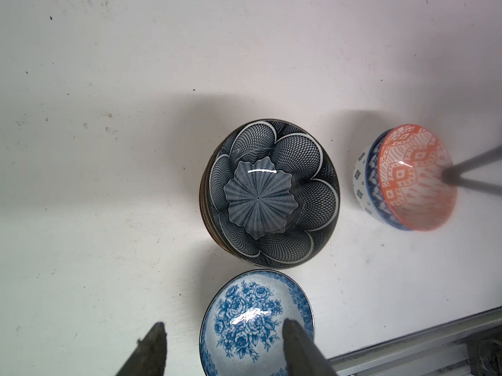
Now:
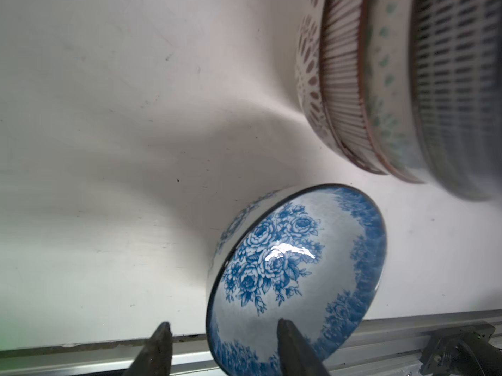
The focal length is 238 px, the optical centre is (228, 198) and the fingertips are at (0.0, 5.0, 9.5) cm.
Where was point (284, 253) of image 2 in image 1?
[259, 314]
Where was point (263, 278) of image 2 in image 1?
[251, 335]
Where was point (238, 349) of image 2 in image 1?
out of view
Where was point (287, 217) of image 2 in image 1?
[248, 291]
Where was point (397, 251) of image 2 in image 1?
[364, 280]
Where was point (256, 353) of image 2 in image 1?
out of view
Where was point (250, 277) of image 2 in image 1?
[241, 337]
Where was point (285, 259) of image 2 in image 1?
[262, 318]
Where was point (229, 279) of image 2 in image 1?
[226, 343]
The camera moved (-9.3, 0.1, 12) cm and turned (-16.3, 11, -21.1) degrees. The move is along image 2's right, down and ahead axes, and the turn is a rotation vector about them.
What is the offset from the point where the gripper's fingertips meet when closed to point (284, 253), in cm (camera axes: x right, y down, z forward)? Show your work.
In image 1: (259, 314)
Lens distortion: small
With the camera's turn undone = (259, 314) rotated by (16.3, -11, 21.1) degrees = (185, 235)
Disparity in x = 185 - 284 = -99 px
Pixels from centre = 185 - 228 = -43 px
Depth = (focal length * move right - pixels from centre * move ahead) / disparity = (238 * (-9.3) - (-43) * 12) / (-99) = (-2213.4 - (-516)) / (-99) = -1697.4 / (-99) = 17.1 cm
Right of the camera ≈ 4.1 cm
Down from the camera ≈ 3.7 cm
Offset = (right, down, depth) - fingertips = (4.1, 3.7, 17.1) - (0.0, 5.0, 9.5) = (4.1, -1.3, 7.6) cm
Would the fingertips close on that exact spot? no
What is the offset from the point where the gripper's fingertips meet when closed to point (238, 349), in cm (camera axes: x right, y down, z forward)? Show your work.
In image 1: out of view, so can't triangulate
Estimated depth ≈ 14.0 cm
Right of the camera ≈ 0.6 cm
Down from the camera ≈ 8.4 cm
Offset = (right, down, depth) - fingertips = (0.6, 8.4, 14.0) - (0.0, 5.0, 9.5) = (0.6, 3.4, 4.5) cm
Would the fingertips close on that exact spot? no
